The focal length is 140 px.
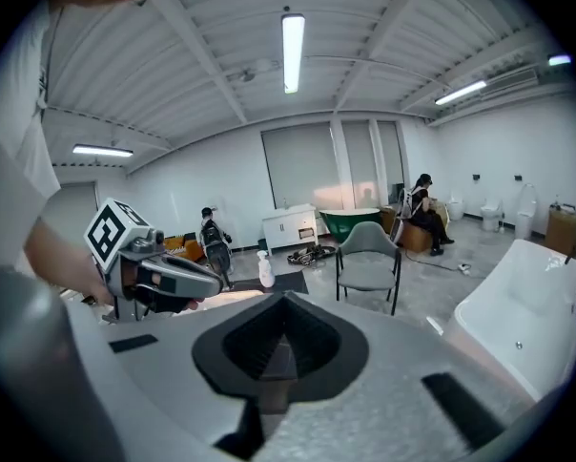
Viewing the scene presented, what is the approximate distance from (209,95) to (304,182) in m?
2.463

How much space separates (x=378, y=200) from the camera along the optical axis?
3201mm

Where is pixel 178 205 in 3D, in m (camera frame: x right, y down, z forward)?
(-2.740, -0.608, 3.053)

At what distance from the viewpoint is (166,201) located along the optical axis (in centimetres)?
301.4

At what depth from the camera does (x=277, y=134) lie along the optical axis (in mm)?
2808

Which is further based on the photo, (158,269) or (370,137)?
(370,137)

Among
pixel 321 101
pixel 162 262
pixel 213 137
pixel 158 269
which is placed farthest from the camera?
pixel 213 137

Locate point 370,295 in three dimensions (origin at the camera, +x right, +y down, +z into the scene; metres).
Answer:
(0.878, 0.692, 1.370)

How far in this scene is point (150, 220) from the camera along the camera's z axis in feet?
10.218

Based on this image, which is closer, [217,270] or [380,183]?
[217,270]

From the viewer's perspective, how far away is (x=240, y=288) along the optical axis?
0.683 m

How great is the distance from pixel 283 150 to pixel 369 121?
2218mm

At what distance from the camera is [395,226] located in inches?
78.67

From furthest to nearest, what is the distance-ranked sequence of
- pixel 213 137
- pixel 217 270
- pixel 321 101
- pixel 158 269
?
pixel 213 137 > pixel 321 101 > pixel 217 270 > pixel 158 269

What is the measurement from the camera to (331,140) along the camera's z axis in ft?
9.370

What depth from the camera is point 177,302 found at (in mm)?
154

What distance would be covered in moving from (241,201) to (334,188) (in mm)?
2119

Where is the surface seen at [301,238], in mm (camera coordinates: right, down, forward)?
(268, 139, 2784)

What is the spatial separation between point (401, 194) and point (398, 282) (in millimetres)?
1574

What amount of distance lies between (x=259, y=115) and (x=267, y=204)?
1.937 meters

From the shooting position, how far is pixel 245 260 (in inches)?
111.81

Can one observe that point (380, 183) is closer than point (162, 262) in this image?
No

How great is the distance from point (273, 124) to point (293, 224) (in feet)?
7.377
